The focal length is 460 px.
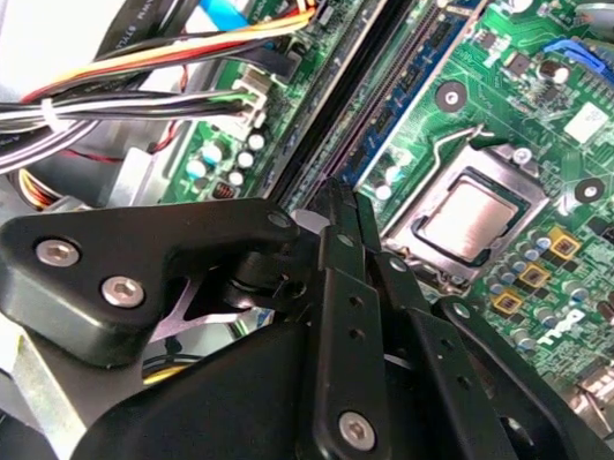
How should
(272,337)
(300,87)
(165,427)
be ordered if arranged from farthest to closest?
(300,87) → (272,337) → (165,427)

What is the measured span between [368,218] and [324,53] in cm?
6.1

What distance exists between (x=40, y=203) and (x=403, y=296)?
145mm

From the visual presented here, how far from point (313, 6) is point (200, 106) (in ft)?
0.150

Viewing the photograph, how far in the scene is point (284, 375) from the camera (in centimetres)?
7.9

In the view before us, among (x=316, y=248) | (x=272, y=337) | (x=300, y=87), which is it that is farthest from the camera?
(x=300, y=87)

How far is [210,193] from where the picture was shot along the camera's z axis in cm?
19.4

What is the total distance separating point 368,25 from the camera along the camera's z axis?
0.152m

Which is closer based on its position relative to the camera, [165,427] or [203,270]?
[165,427]

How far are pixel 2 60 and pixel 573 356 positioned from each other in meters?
0.306

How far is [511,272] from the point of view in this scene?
20.7 cm

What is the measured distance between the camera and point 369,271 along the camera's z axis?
0.128 meters

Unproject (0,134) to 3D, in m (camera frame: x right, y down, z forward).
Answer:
(-0.089, -0.028, 0.133)

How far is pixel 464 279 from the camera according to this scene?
0.212 meters

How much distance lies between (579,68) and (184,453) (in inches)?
7.21

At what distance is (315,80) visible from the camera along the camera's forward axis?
0.168 m

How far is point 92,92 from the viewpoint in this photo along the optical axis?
129mm

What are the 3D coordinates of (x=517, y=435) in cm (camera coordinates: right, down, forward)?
(4.5, 4.4, 9.5)

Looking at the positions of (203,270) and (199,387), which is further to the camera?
(203,270)

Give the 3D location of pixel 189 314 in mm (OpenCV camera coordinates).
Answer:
(-28, 20, 108)

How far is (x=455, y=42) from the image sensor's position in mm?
164

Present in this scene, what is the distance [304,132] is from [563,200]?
11.7 cm

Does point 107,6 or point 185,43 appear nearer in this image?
point 185,43
